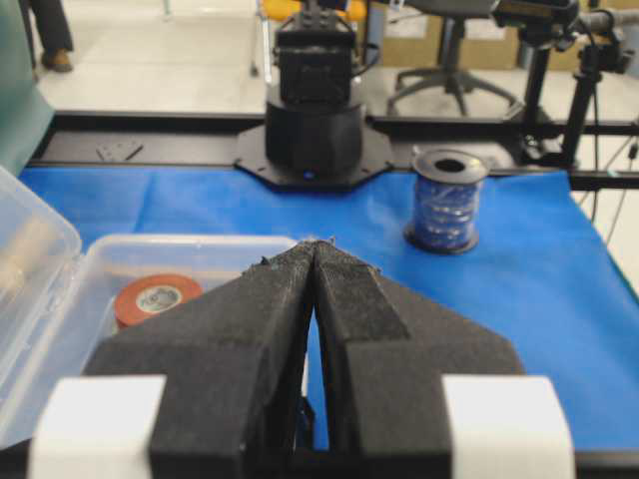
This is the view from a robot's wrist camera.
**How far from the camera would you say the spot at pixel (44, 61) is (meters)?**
3.195 m

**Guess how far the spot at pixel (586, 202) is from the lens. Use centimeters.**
80.7 cm

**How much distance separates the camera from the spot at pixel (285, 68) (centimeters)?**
66.2 cm

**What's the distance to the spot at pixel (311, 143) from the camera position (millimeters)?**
688 mm

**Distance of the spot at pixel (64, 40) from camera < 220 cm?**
no

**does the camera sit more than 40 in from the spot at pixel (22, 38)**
no

